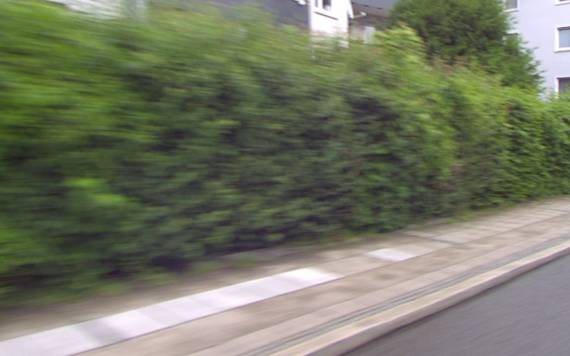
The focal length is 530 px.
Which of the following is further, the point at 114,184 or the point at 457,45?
the point at 457,45

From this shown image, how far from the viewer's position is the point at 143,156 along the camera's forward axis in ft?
15.7

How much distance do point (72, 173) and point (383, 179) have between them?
4.51 m

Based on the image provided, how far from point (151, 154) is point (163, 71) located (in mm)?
776

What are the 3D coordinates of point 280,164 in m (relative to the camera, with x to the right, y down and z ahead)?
(-0.05, -0.15, 6.36)

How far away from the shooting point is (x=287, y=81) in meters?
6.04

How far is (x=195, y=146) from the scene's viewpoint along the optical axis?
5166 millimetres

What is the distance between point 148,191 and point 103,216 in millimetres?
577

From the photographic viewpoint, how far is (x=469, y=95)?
8961 mm

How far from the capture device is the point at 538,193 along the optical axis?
13222 mm

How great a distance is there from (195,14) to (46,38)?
143 cm

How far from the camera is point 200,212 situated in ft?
18.6

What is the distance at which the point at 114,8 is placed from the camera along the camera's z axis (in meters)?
4.67

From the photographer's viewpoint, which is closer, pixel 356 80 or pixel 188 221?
pixel 188 221

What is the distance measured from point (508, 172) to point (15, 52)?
983 centimetres

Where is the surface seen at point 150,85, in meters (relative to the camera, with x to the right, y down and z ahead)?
(-1.25, -0.83, 4.91)

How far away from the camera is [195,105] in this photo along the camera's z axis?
5286mm

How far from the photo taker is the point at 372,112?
7.20m

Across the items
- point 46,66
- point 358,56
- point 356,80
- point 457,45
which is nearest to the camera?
point 46,66

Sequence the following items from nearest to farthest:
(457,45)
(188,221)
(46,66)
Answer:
(46,66), (188,221), (457,45)

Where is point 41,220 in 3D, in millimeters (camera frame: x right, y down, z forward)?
(-1985, 333, 4362)

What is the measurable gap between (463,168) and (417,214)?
1313 mm

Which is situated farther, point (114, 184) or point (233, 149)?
point (233, 149)
